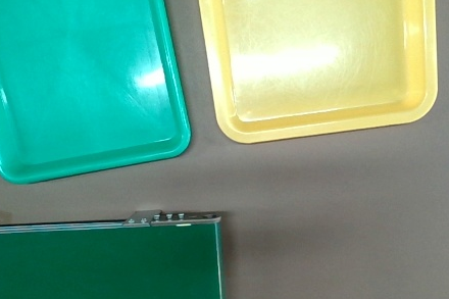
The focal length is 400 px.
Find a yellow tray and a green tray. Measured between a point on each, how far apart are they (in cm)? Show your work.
Yellow tray: at (321, 35), depth ≈ 47.8 cm
Green tray: at (60, 30), depth ≈ 48.3 cm
Gap in the image plane ≈ 32.1 cm
Depth gap = 48.3 − 47.8 = 0.5 cm
Distance = √(gap in the image plane² + depth gap²) = √(32.1² + 0.5²) = 32.1 cm
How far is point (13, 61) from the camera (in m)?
0.491
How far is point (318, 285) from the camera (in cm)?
55.0
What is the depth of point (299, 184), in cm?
52.0
